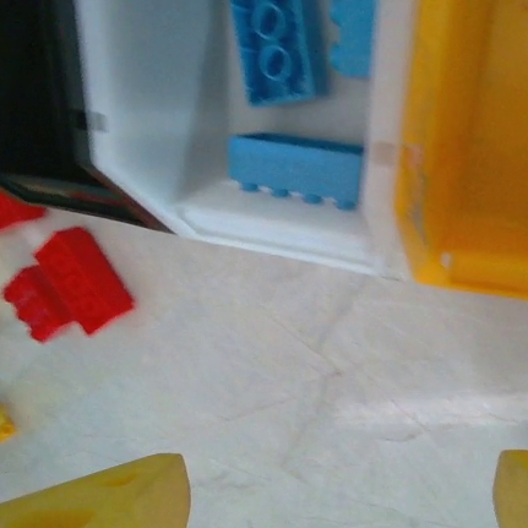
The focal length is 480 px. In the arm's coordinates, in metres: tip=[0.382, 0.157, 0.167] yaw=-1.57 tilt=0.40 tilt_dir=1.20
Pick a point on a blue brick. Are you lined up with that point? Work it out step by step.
Blue brick: at (358, 27)
Spot straight below the gripper: (443, 297)
Gap right in the image ≈ -0.036 m
Gap up in the image ≈ 0.101 m
Image right, in the arm's axes = (cos(yaw), sin(yaw)) = (cos(-1.57), sin(-1.57)) = (0.001, -1.000)
Image up, in the arm's axes = (-sin(yaw), cos(yaw)) = (1.000, 0.001)
Move = gap right × image right + gap up × image up = -0.036 × (0.001, -1.000) + 0.101 × (1.000, 0.001) = (0.101, 0.036) m
Target = tip + move = (0.382, 0.157) + (0.101, 0.036) = (0.483, 0.193) m
Length of the move = √(0.101² + 0.036²) = 0.107 m
Lined up (within 0.02 m)? 0.107 ≥ 0.02, so no
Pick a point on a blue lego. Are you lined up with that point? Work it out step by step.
Blue lego: at (277, 31)
Spot straight below the gripper: (443, 297)
Gap right in the image ≈ -0.074 m
Gap up in the image ≈ 0.105 m
Image right, in the arm's axes = (cos(yaw), sin(yaw)) = (cos(-1.57), sin(-1.57)) = (0.001, -1.000)
Image up, in the arm's axes = (-sin(yaw), cos(yaw)) = (1.000, 0.001)
Move = gap right × image right + gap up × image up = -0.074 × (0.001, -1.000) + 0.105 × (1.000, 0.001) = (0.105, 0.074) m
Target = tip + move = (0.382, 0.157) + (0.105, 0.074) = (0.487, 0.231) m
Length of the move = √(0.105² + 0.074²) = 0.128 m
Lined up (within 0.02 m)? 0.128 ≥ 0.02, so no
